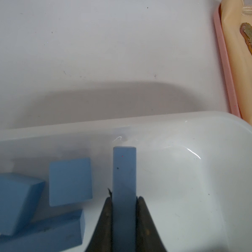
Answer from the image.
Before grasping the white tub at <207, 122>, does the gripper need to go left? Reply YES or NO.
NO
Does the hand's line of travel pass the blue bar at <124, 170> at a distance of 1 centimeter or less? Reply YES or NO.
NO
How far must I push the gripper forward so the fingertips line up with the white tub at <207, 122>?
0.039 meters
